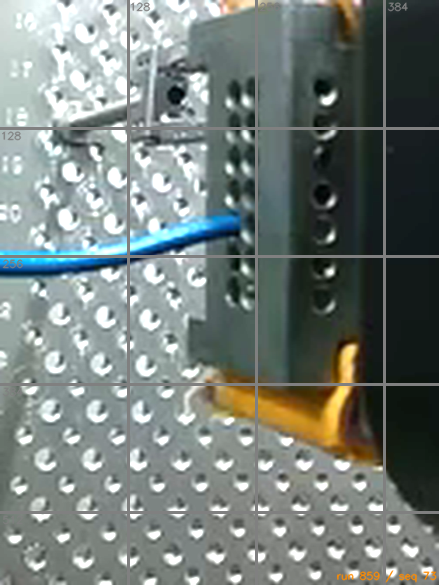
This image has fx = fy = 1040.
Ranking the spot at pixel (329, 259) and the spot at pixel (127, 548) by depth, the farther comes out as the spot at pixel (127, 548).
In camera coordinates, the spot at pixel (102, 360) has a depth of 44.8 cm.
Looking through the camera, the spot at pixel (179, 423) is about 46.0 cm away.
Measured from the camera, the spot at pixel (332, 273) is 11.8 cm away.
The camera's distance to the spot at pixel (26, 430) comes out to 43.8 cm.
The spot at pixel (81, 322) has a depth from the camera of 44.0 cm.
